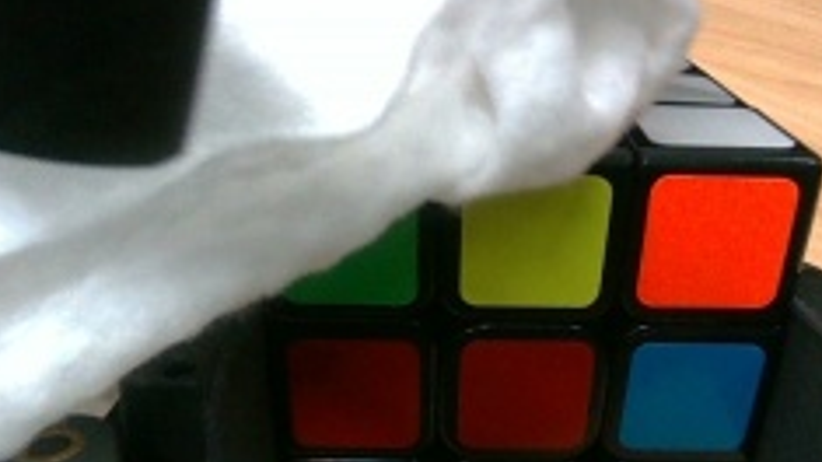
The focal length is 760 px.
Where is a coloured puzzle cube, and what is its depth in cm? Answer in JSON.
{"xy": [522, 358], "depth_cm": 8.6}
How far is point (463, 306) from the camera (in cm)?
8.4
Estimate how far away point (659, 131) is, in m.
0.082
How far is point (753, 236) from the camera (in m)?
0.081
